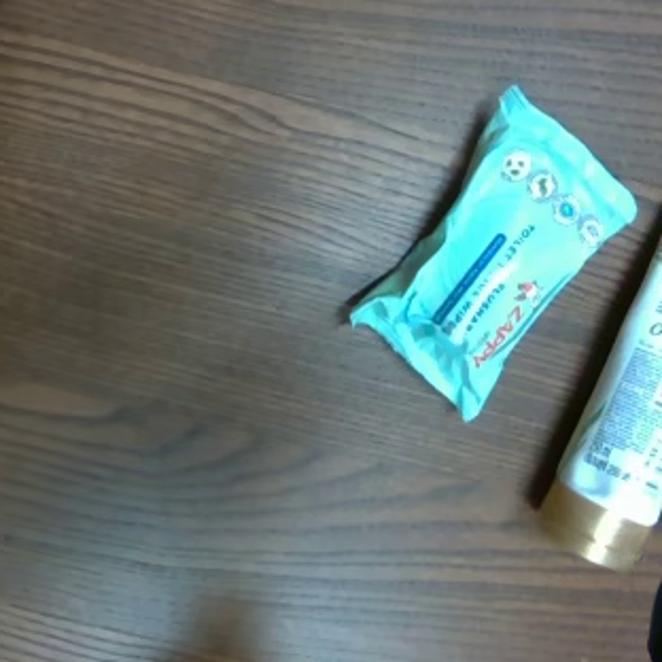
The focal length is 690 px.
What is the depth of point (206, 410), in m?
0.350
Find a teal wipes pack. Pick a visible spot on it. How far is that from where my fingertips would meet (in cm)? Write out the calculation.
Where the fingertips would meet: at (272, 598), depth ≈ 9.5 cm
Teal wipes pack: at (453, 308), depth ≈ 31.0 cm
Forward = object depth − fingertip depth = 31.0 − 9.5 = 21.5 cm
Right of the fingertips ≈ 7.9 cm
Down from the fingertips ≈ -5.4 cm
Straight-line distance = √(forward² + right² + down²) = √(21.5² + 7.9² + (-5.4)²) = 23.5 cm
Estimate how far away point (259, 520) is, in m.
0.359
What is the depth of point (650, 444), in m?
0.306
